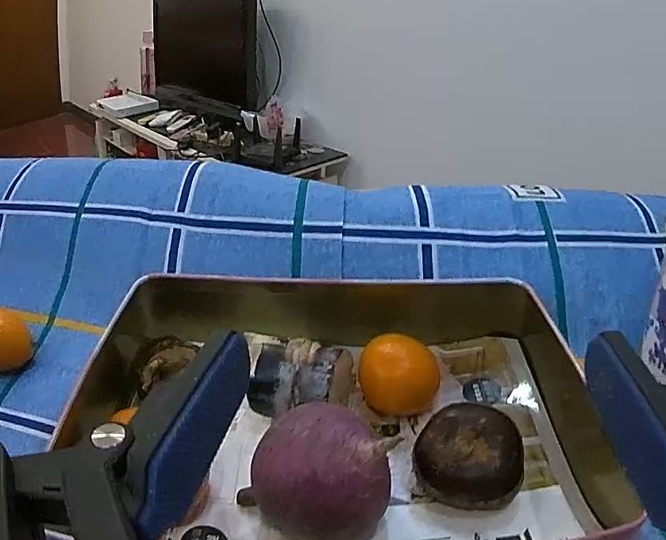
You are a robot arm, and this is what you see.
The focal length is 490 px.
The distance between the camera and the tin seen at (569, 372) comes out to nineteen centimetres.
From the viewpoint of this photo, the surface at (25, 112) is three hundred sixty-one centimetres away.
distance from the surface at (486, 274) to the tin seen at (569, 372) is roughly ten centimetres
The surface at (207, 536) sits seventeen centimetres from the camera.
